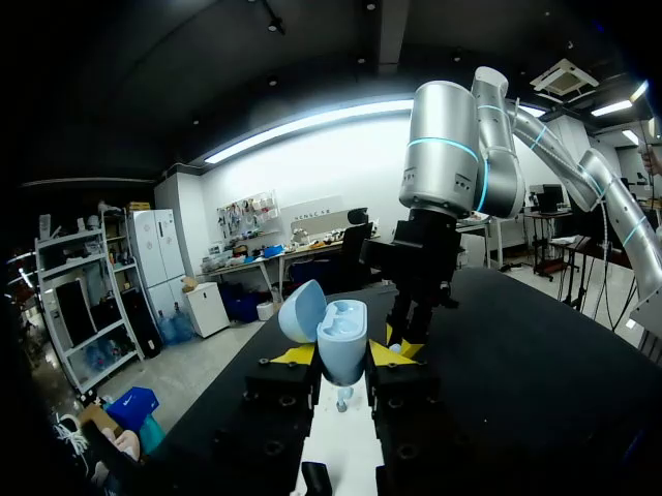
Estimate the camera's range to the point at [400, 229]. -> 264 millimetres
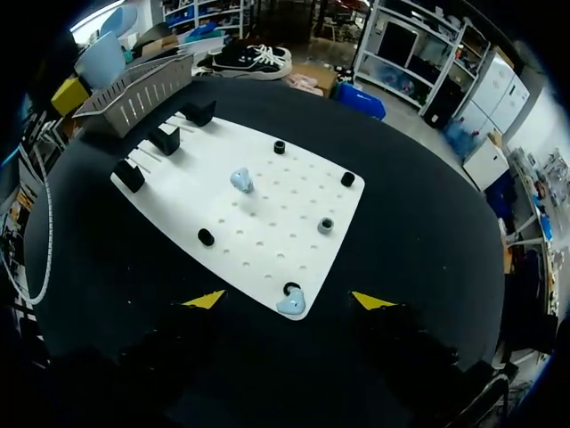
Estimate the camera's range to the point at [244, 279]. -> 140 millimetres
